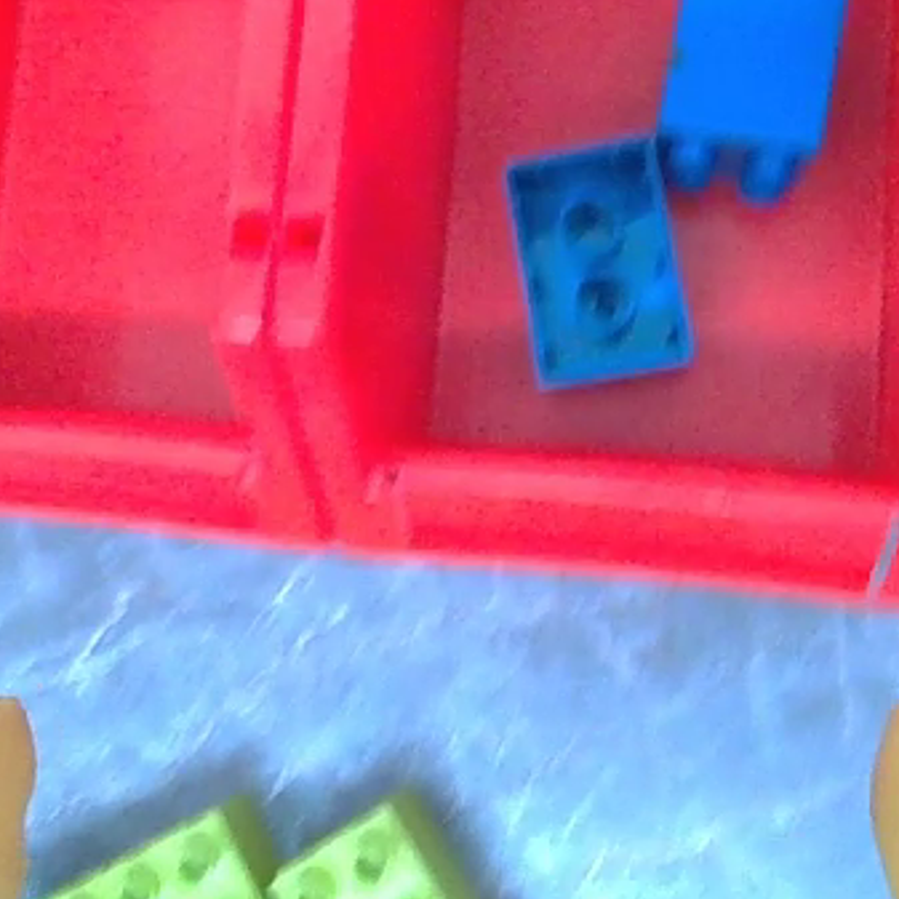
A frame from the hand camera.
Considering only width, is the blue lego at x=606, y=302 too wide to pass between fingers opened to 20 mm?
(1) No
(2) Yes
(2)
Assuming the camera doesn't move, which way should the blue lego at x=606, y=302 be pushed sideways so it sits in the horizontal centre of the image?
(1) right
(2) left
(2)
